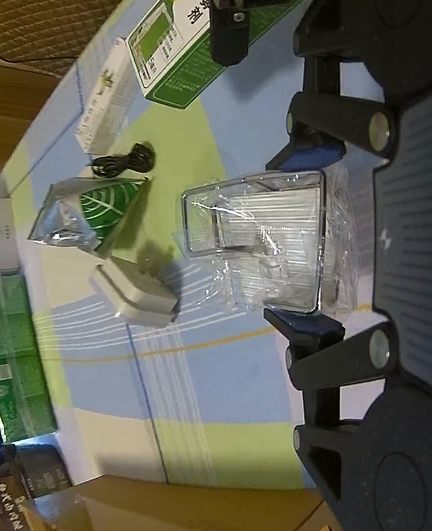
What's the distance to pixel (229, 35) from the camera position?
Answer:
Approx. 15.0 cm.
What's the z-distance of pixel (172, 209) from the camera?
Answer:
Approx. 32.0 cm.
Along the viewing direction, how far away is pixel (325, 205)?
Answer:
Approx. 12.8 cm.
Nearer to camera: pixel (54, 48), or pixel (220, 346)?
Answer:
Pixel (220, 346).
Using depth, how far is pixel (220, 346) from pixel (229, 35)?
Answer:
Approx. 22.4 cm.
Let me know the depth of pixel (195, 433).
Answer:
Approx. 32.0 cm.
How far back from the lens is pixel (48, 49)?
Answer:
Approx. 77.3 cm.
